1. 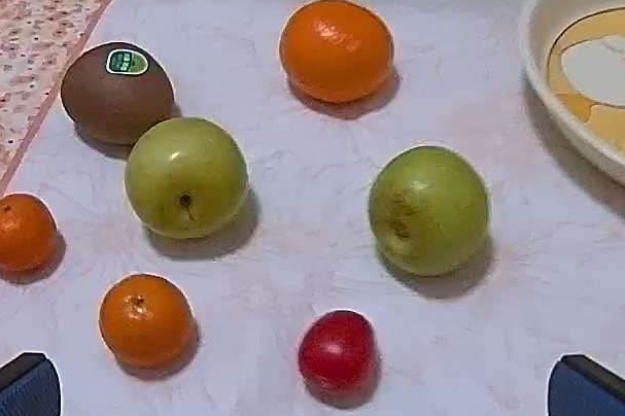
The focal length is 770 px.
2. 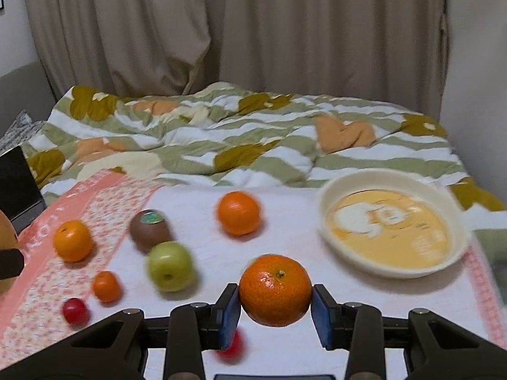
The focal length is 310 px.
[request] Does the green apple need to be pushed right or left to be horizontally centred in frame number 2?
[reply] right
